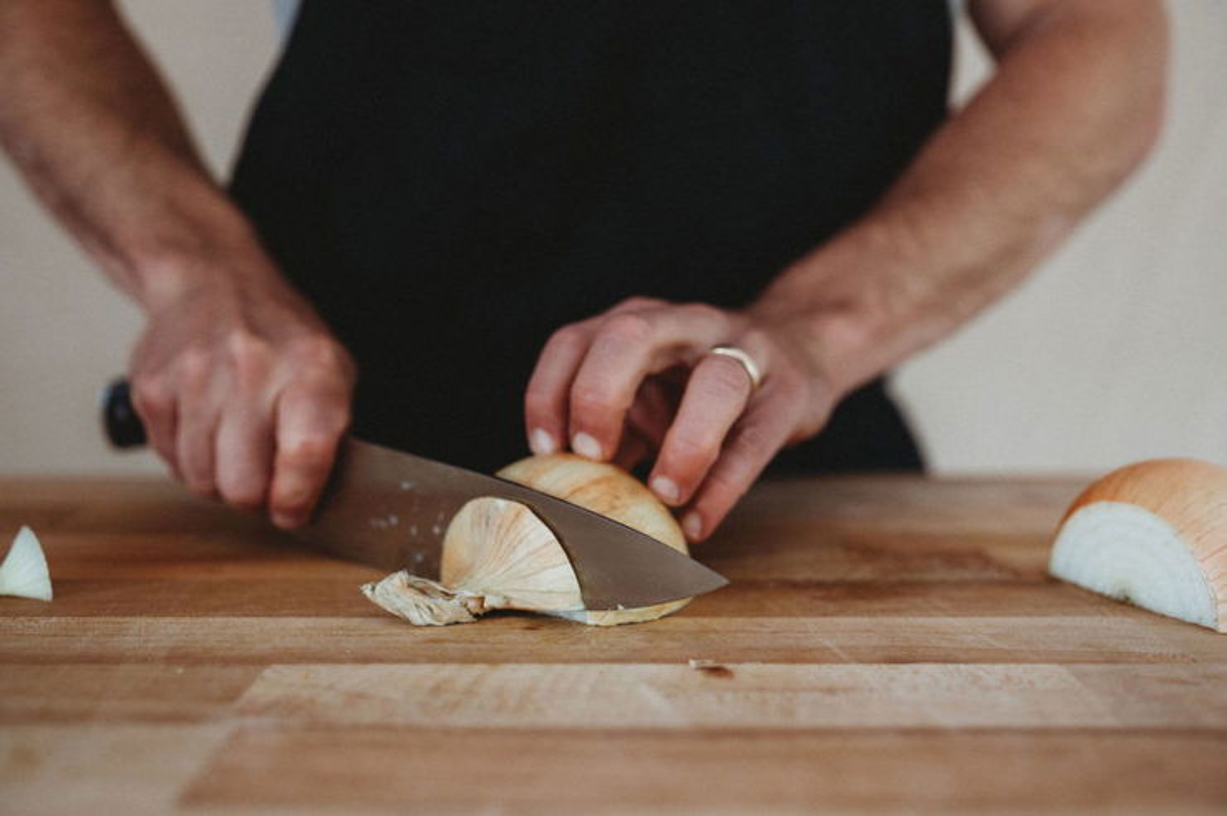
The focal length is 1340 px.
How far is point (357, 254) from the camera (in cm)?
75.1
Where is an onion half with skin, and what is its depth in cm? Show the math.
Position in the image: (528, 549)
Opposite edges: (375, 602), (660, 503)
Span in the image = √((660 − 375)² + (602 − 503)²) = 302 px
Physical span ≈ 11.5 cm
Depth = focal length × physical span ÷ span in the image = 1340 × 11.5 ÷ 302 = 51.0 cm
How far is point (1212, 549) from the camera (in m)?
0.513
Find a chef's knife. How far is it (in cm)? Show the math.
Position in the image: (431, 495)
Opposite edges: (103, 420), (720, 584)
Span in the image = √((720 − 103)² + (584 − 420)²) = 638 px
Physical span ≈ 27.1 cm
Depth = focal length × physical span ÷ span in the image = 1340 × 27.1 ÷ 638 = 56.9 cm
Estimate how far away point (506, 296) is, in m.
0.742
